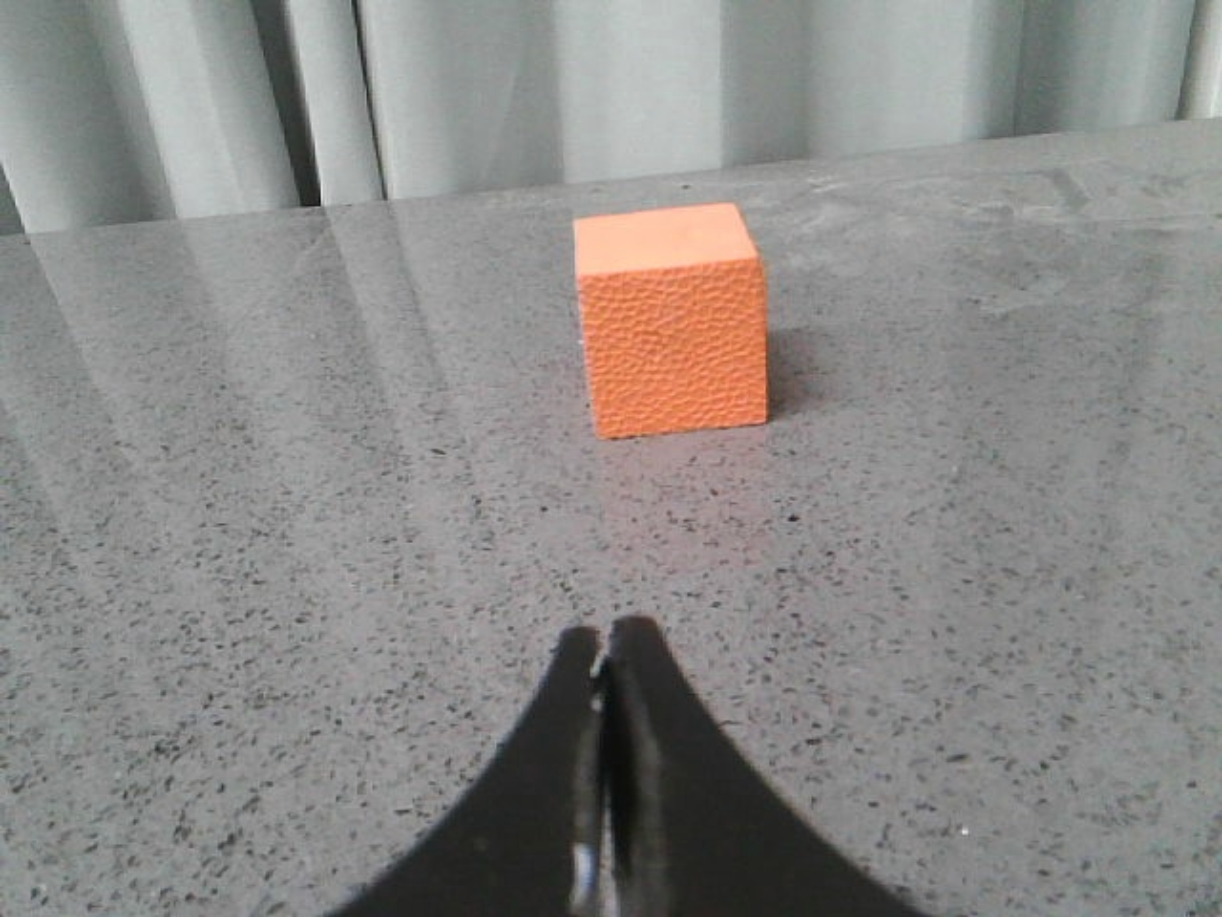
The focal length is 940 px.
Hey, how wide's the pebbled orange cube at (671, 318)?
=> 2.3 in
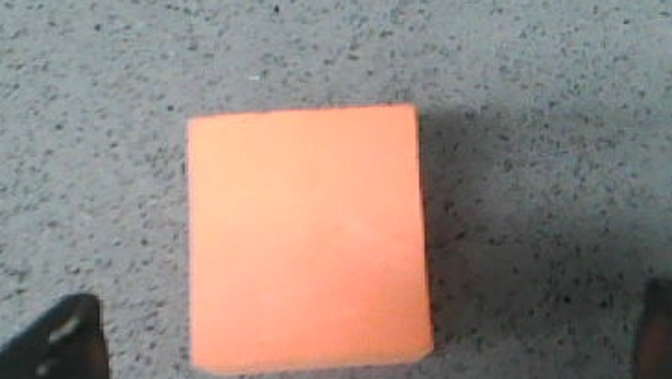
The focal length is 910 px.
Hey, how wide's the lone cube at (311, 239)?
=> 2.3 in
